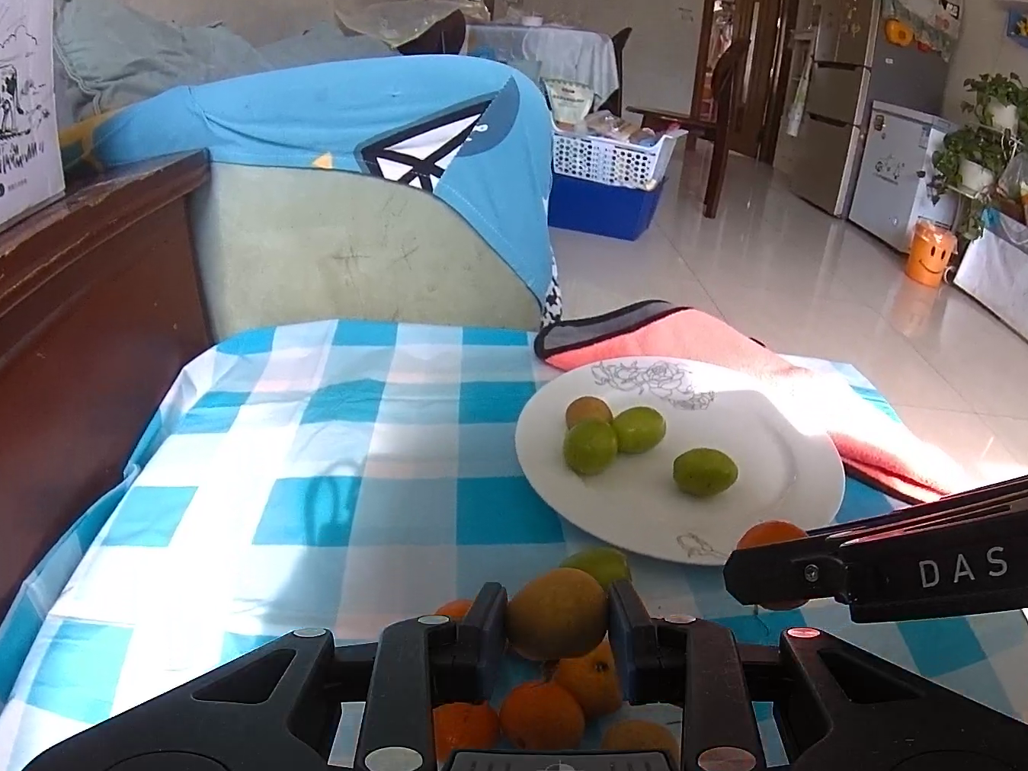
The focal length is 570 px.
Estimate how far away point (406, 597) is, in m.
0.256
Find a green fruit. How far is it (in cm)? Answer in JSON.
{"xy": [702, 473], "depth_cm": 30.8}
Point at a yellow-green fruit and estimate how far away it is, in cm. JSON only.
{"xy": [588, 446], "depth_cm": 31.8}
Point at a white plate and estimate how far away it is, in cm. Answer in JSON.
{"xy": [791, 473], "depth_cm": 33.5}
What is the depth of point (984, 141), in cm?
168.8
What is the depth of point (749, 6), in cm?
344.8
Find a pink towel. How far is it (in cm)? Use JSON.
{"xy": [875, 446], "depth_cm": 34.9}
